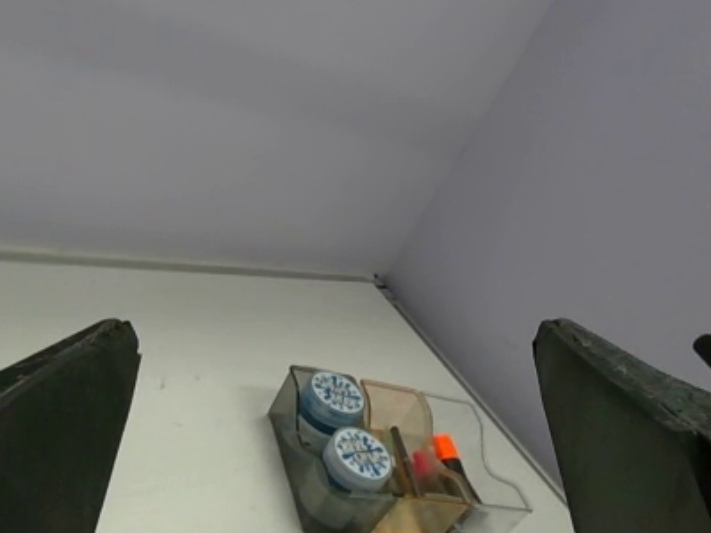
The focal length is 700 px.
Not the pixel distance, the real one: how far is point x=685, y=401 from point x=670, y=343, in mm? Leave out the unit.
813
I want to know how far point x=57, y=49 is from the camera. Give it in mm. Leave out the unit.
645
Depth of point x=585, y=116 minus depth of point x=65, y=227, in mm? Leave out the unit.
143
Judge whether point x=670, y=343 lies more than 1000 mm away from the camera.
No.
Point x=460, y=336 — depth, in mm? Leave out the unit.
1057
